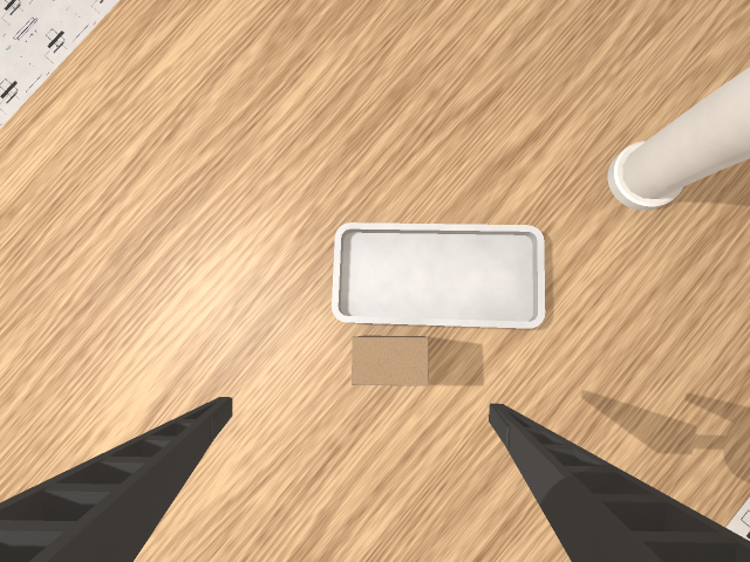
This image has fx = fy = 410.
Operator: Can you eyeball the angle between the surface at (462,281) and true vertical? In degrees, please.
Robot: 90
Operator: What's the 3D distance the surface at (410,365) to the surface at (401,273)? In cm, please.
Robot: 16.1
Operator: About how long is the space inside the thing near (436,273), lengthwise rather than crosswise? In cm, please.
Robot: 25.4
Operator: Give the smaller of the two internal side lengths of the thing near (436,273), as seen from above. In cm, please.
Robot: 11.6
